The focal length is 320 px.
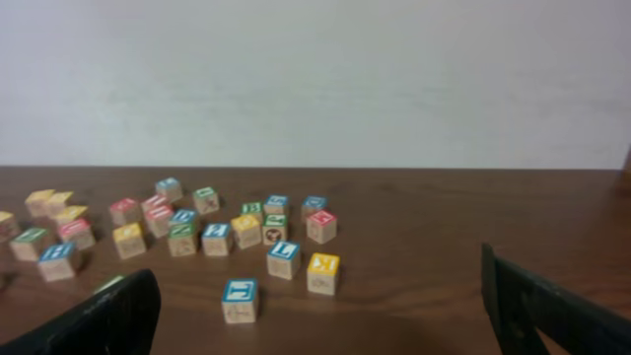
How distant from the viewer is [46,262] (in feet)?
1.192

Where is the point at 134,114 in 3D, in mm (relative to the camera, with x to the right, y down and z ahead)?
(-345, -119, 617)

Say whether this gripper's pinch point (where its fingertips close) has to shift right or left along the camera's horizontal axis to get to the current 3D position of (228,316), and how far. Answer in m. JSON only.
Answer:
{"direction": "left", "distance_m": 0.083}

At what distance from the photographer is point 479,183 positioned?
22.71 inches

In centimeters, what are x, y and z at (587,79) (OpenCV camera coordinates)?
(46.8, -16.5, 54.0)

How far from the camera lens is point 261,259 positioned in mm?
404

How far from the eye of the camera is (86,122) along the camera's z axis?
629 mm

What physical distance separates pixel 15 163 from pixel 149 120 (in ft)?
1.108

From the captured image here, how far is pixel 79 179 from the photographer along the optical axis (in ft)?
2.018

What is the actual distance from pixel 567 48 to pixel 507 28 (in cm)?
10.9

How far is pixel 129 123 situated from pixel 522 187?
74.2 cm

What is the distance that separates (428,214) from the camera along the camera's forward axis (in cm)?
49.0

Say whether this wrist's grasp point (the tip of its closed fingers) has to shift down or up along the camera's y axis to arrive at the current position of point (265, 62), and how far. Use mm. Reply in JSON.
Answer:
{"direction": "up", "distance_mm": 233}

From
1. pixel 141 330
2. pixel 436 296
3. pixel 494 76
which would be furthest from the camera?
pixel 494 76

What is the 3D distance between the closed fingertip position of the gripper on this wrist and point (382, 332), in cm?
25.3

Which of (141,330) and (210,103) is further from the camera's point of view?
(210,103)

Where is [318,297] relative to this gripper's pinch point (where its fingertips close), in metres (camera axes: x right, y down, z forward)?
(0.007, 0.097, 0.253)

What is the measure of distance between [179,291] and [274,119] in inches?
13.77

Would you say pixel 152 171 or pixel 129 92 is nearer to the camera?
pixel 129 92

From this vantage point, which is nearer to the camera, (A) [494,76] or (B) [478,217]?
(B) [478,217]

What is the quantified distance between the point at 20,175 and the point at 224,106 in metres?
0.445

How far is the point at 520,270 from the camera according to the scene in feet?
0.263

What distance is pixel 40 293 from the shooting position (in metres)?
0.359

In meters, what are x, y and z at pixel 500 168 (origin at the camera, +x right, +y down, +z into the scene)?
(0.369, -0.016, 0.624)

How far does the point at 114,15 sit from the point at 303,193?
0.441 metres

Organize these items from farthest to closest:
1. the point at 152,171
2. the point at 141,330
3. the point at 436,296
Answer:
1. the point at 152,171
2. the point at 436,296
3. the point at 141,330

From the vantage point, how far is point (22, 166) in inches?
26.71
